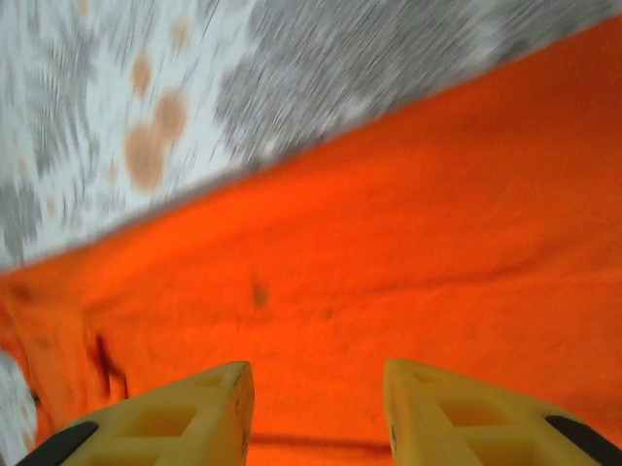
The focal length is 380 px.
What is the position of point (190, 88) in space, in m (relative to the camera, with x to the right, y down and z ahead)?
(-0.075, -0.087, 0.229)

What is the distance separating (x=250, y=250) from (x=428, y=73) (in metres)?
0.135

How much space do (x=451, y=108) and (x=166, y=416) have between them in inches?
5.73

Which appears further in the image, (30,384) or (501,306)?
(30,384)

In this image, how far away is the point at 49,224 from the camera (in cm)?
36.1

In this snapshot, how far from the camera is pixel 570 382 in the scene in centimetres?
14.8

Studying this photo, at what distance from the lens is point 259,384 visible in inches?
9.56

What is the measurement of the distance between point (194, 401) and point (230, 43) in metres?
0.194

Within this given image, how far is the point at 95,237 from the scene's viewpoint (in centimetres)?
32.1

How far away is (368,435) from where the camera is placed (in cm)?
20.4

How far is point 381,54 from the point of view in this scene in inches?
6.51

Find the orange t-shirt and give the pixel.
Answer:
(408, 252)

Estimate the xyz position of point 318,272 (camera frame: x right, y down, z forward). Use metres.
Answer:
(0.002, 0.021, 0.203)

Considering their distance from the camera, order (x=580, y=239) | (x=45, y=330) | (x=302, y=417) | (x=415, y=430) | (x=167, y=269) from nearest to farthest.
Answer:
(x=415, y=430) → (x=580, y=239) → (x=302, y=417) → (x=167, y=269) → (x=45, y=330)

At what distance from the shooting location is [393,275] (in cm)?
18.1

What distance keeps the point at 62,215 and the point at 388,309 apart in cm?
31.3

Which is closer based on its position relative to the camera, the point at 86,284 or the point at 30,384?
the point at 86,284

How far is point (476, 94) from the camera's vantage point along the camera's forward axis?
14.8cm
